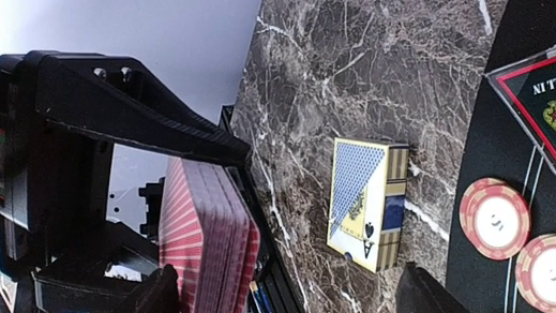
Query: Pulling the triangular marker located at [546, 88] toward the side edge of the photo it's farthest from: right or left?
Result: Left.
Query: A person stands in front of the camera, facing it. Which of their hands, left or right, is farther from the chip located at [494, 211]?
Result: Right.
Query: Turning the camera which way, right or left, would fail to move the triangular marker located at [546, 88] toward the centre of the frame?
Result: Left.
